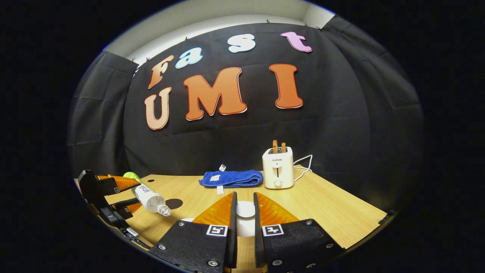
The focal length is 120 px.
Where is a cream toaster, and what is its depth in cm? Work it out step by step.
Pixel: (278, 167)
Edge pixels: (262, 165), (293, 163)
Span in pixels = sqrt((293 - 262)^2 + (165 - 163)^2) = 31 px
Actual span: about 10.9 cm
Distance = focal length * actual span / span in pixels = 120 * 10.9 / 31 = 42.2 cm
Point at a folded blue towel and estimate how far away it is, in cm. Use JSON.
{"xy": [232, 178], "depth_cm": 51.2}
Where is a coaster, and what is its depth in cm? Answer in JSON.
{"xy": [174, 203], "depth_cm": 34.7}
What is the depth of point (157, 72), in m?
0.673
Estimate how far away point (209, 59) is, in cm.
59.6
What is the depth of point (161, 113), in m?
0.650
